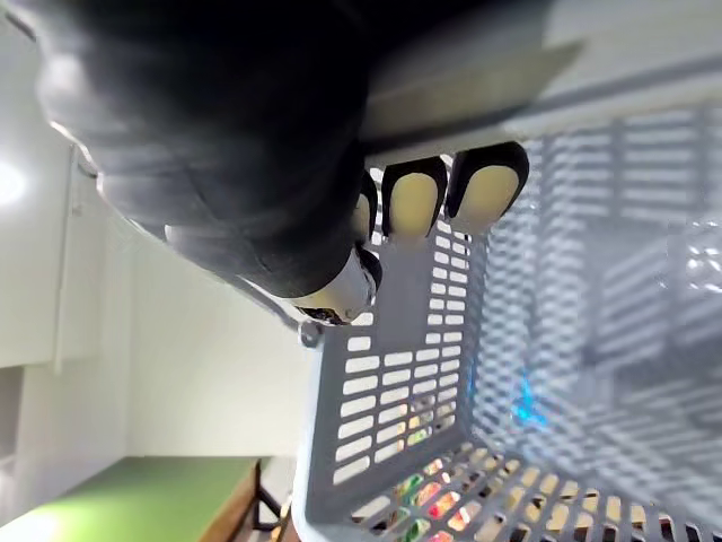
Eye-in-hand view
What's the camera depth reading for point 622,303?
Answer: 24.7 cm.
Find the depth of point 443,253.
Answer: 28.4 cm.
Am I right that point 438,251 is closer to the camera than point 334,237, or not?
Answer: No.
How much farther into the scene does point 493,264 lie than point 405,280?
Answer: 5.1 cm.
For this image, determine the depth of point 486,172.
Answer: 8.9 cm.
